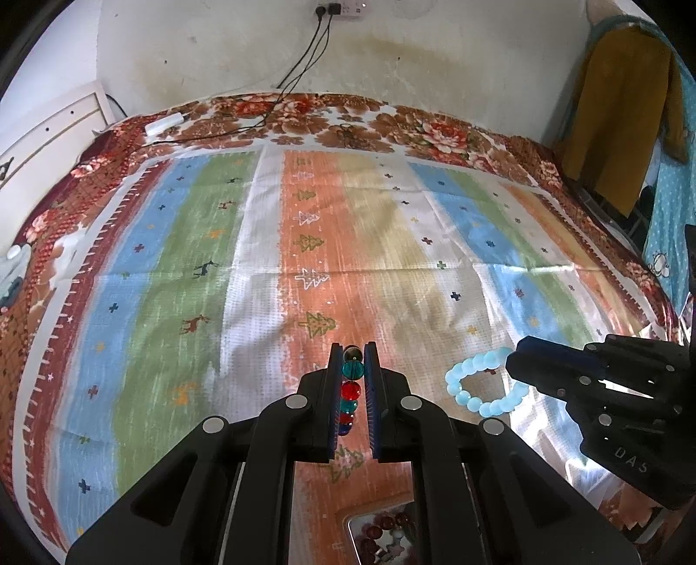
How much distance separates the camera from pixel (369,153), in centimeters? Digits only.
64.5

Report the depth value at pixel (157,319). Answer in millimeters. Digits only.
247

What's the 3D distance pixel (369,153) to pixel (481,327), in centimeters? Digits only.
53.6

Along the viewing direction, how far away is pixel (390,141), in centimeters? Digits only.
72.8

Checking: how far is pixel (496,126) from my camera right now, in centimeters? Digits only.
92.1

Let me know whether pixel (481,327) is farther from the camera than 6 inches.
Yes

